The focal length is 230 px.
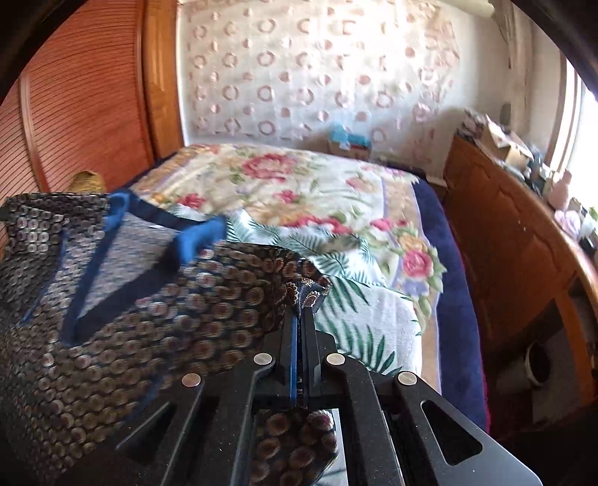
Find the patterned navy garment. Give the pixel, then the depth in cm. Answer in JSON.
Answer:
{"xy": [157, 321], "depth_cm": 16.9}

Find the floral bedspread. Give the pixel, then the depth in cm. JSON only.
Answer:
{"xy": [284, 187], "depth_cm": 90.7}

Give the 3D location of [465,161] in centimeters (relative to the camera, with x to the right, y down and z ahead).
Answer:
(118.9, -67.2, 124.9)

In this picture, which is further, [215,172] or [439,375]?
[215,172]

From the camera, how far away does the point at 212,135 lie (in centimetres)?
185.5

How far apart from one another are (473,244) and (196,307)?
148.1 cm

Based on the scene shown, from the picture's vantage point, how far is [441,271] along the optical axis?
0.610 metres

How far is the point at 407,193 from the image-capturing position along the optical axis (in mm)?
961

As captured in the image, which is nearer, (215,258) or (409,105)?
(215,258)

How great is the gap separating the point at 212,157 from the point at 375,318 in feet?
3.934

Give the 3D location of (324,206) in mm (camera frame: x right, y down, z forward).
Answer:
(86, -175, 820)

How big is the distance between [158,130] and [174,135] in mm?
228

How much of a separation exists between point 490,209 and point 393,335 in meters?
1.313

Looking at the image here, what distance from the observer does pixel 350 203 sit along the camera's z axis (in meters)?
0.846

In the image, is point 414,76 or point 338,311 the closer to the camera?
point 338,311

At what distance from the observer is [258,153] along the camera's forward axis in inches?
46.04

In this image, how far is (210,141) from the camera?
1904mm

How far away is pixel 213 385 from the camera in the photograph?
6.6 cm

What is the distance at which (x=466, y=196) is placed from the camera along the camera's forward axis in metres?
1.252
